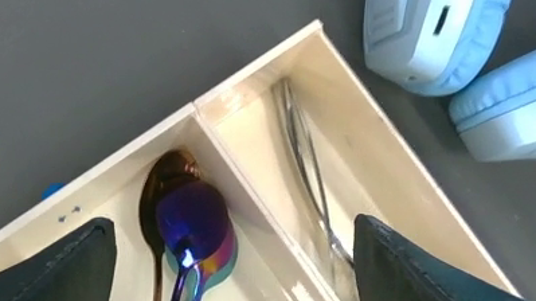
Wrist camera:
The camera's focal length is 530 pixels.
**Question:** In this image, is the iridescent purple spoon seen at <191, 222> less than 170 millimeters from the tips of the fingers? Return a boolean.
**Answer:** True

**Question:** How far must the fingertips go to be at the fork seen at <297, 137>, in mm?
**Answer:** 164 millimeters

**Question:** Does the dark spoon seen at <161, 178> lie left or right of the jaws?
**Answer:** Left

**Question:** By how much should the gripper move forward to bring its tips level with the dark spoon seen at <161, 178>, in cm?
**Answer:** 9.0 centimeters

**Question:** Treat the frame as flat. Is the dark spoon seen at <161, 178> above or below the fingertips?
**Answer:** Above

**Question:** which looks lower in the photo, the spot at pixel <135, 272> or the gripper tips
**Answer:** The spot at pixel <135, 272>

